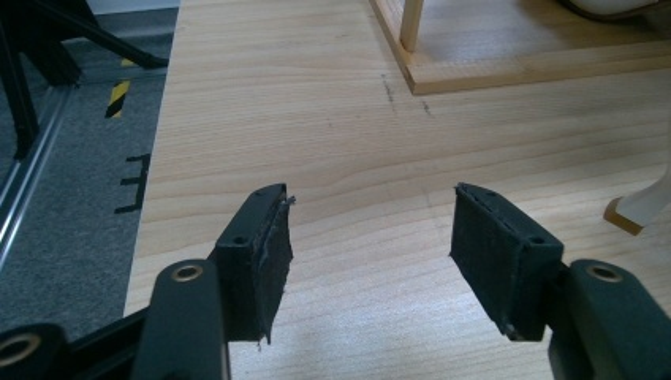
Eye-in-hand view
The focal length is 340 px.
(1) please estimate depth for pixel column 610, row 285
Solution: about 0.061 meters
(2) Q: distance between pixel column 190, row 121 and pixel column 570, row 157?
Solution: about 0.227 meters
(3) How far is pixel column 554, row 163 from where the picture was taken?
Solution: about 0.191 meters
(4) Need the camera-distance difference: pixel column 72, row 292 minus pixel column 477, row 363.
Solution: about 0.654 meters
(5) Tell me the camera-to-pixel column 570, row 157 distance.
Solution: about 0.194 meters
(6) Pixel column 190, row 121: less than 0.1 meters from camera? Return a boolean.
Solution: false
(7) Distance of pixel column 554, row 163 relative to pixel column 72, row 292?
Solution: about 0.975 meters
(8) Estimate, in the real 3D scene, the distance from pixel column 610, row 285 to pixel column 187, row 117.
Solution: about 0.219 meters
